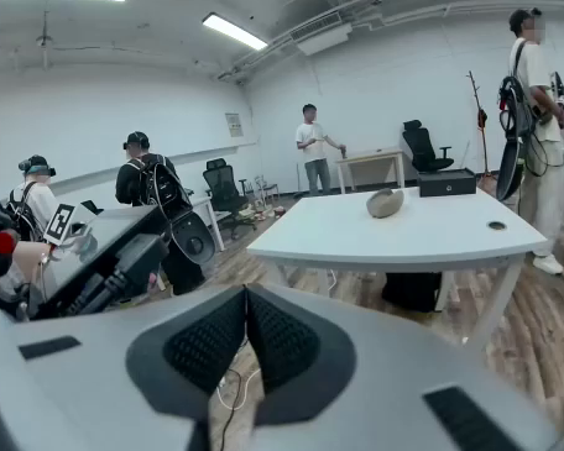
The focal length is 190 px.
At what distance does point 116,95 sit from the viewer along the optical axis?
161.5 cm

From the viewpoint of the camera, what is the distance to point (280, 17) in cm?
206.7

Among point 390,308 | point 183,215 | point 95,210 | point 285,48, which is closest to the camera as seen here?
point 390,308

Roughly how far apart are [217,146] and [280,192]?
1.955 m

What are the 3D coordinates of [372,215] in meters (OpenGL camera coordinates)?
(0.345, 0.030, -0.704)

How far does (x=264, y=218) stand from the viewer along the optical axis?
3.442 meters

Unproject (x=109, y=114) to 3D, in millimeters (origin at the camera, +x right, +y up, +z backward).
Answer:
(-2341, 1471, -1600)

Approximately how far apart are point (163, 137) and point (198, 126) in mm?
782

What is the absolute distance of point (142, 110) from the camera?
6.564 ft

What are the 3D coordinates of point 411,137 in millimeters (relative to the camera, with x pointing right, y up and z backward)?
(2235, 1353, -2726)

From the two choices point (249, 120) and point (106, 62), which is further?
point (249, 120)

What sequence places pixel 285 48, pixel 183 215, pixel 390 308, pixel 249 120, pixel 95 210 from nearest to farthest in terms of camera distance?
pixel 390 308 < pixel 183 215 < pixel 95 210 < pixel 285 48 < pixel 249 120

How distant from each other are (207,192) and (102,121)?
1.871 m

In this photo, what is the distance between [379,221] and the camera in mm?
669

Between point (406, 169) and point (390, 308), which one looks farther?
point (406, 169)

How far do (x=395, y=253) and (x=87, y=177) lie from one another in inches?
119.30

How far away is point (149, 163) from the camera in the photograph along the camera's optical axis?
113.7 centimetres

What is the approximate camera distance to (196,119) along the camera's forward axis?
2840mm

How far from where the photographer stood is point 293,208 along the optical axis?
1.007 metres

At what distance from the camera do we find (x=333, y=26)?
2038 mm

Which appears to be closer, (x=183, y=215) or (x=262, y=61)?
(x=183, y=215)

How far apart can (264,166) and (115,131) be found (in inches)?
133.22

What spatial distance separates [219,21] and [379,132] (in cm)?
319.1
